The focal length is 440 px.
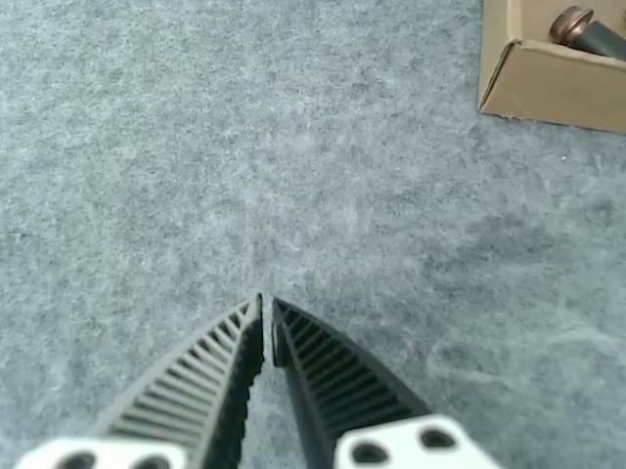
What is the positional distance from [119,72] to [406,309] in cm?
17.9

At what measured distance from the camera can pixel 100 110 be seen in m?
0.212

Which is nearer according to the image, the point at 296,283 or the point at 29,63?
the point at 296,283

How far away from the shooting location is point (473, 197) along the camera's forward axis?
0.610ft

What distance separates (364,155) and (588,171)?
9.5 centimetres

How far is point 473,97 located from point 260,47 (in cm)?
10.7

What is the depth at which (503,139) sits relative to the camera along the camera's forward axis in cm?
19.6

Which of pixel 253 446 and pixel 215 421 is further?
pixel 253 446

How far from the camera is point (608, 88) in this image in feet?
0.590

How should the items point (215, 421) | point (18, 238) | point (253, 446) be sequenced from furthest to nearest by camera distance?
point (18, 238), point (253, 446), point (215, 421)

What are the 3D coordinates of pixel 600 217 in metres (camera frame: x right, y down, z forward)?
(0.117, -0.008, 0.181)

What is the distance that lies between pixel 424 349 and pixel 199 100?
0.152 meters

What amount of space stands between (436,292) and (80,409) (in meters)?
0.139

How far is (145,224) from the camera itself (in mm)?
188

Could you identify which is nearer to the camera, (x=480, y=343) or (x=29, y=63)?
(x=480, y=343)

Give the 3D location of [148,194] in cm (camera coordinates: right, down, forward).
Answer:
(-7.2, -1.8, 19.4)

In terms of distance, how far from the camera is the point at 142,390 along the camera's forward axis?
0.091 m

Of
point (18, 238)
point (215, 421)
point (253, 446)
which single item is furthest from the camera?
point (18, 238)

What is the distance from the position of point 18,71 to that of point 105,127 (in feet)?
0.210

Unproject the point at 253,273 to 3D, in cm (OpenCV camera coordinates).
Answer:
(-2.4, 1.5, 17.8)

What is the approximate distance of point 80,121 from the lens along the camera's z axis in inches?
8.29

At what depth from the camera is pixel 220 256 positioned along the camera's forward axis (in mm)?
181

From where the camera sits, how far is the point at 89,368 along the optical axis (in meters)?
0.166
